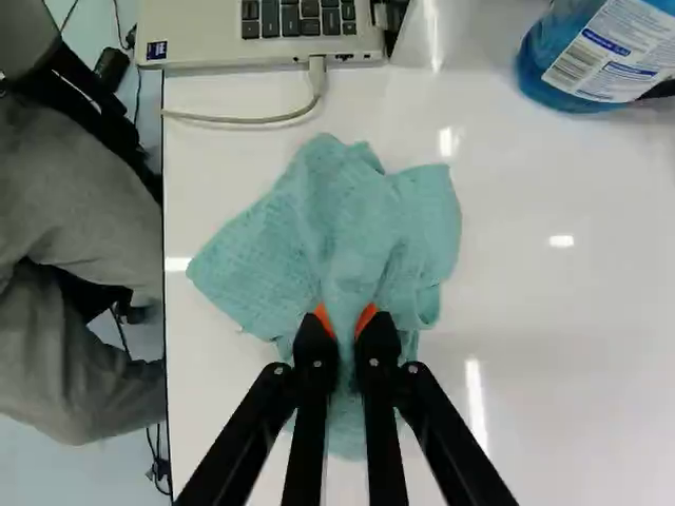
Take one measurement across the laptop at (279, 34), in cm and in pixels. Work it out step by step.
True size ~ 21.5 cm
Edges: (137, 34), (382, 34)
Apparent size = 382 - 137 = 245 px
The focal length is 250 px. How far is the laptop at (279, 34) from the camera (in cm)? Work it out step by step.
Distance = focal length * true size / apparent size = 250 * 21.5 / 245 = 21.9 cm
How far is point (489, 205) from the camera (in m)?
0.217
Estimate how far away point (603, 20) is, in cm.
15.2
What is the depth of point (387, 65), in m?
0.230
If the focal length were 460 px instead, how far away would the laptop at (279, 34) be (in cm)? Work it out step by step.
Distance = focal length * true size / apparent size = 460 * 21.5 / 245 = 40.4 cm
